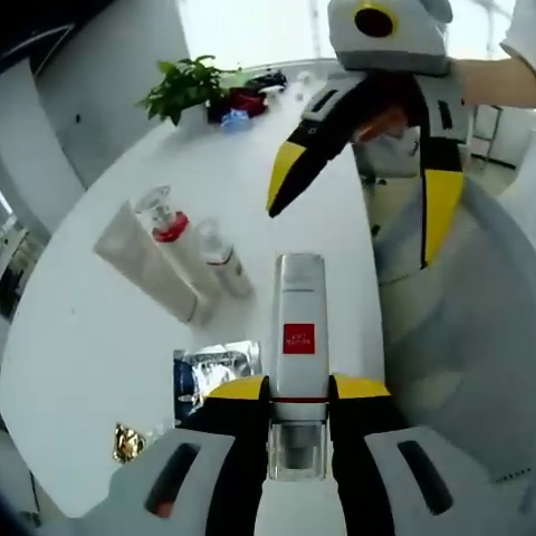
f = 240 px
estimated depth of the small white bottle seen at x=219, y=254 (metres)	0.241
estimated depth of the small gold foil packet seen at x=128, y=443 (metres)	0.203
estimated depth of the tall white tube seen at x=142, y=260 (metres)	0.191
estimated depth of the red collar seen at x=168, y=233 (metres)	0.224
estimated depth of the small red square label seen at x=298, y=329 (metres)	0.114
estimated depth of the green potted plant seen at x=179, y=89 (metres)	0.628
